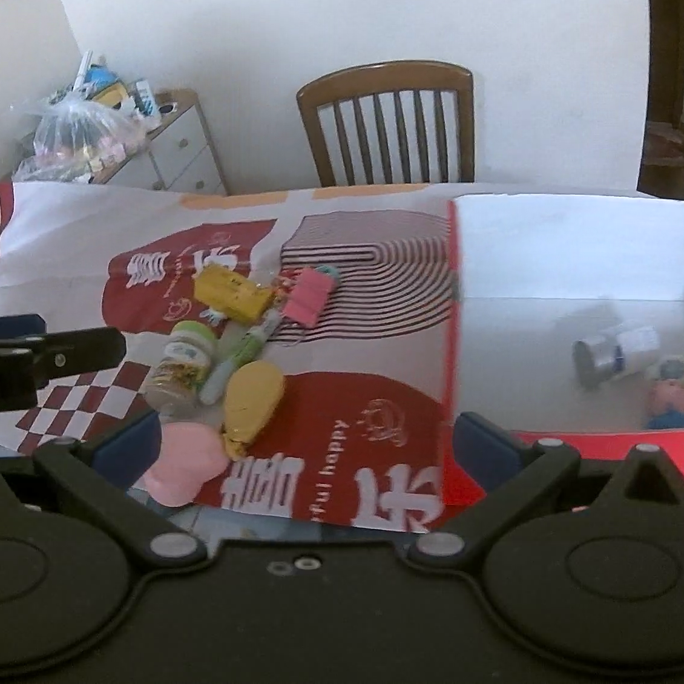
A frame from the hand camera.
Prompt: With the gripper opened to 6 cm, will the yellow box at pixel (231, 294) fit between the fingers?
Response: Yes.

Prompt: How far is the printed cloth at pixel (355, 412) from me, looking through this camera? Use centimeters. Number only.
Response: 34.1

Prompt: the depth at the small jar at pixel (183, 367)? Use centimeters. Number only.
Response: 37.0

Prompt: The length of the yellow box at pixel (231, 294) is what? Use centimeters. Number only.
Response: 7.7

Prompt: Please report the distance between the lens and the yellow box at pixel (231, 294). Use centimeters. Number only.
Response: 42.6

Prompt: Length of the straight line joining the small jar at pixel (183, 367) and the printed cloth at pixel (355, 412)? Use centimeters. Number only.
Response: 14.9

